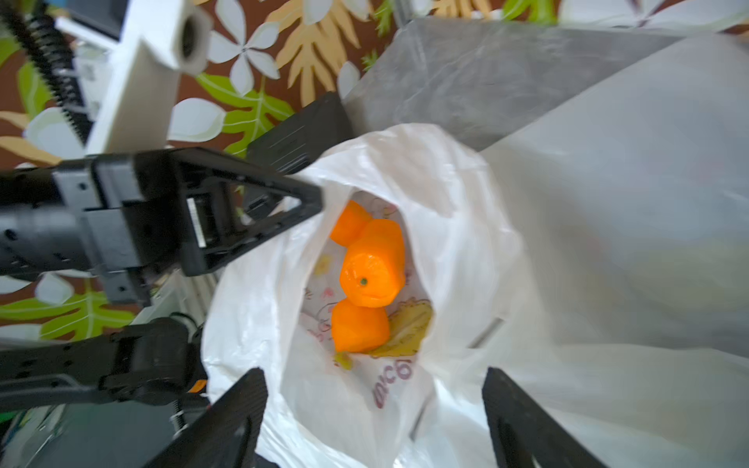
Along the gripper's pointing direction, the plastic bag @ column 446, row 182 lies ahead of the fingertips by 11.1 cm.
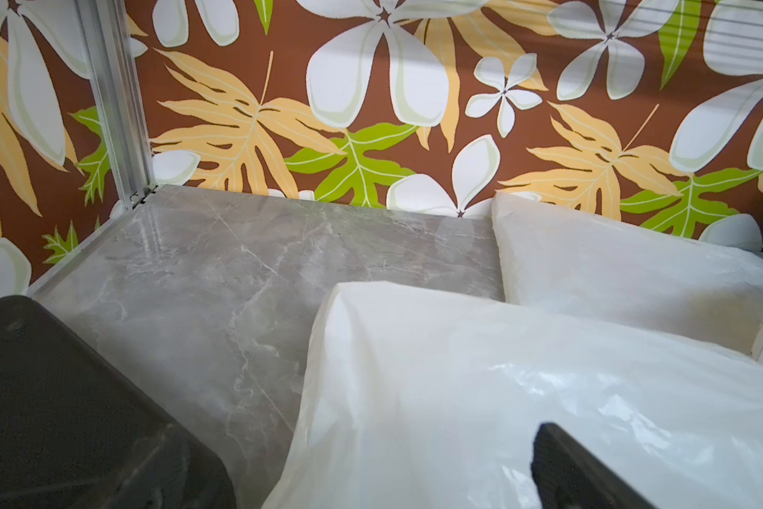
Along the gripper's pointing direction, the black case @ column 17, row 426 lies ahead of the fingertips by 4.1 cm.
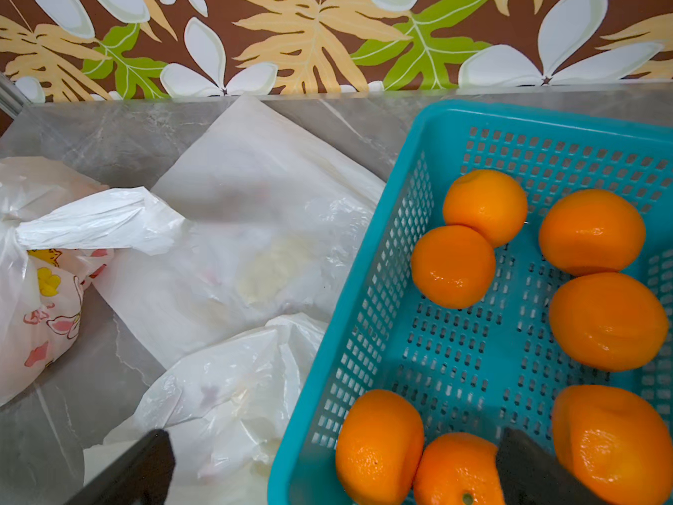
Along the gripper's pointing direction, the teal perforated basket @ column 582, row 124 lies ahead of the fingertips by 23.5 cm.
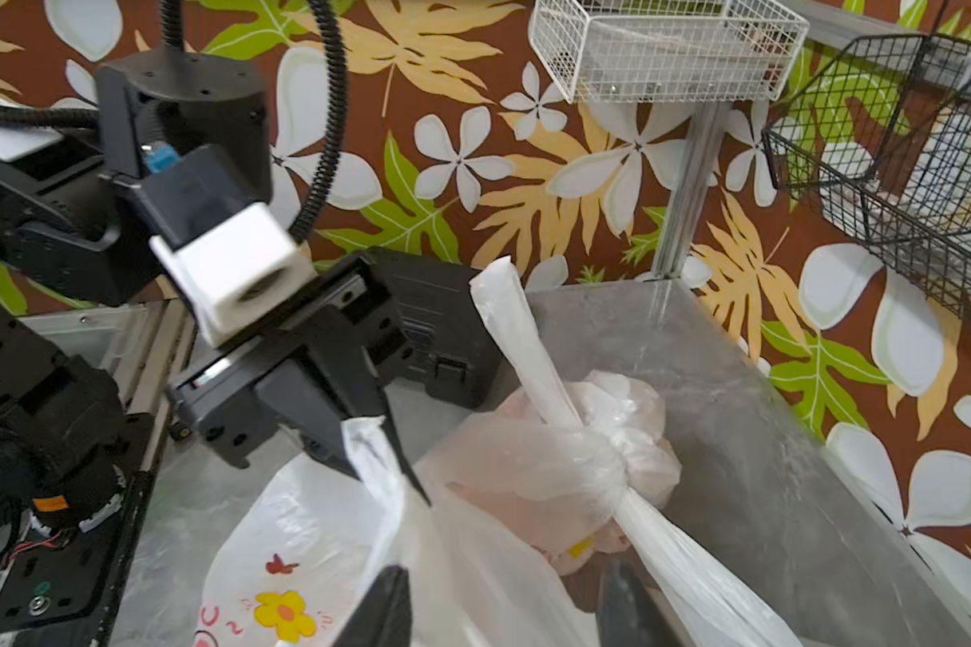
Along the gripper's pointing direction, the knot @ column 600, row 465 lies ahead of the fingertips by 23.0 cm.
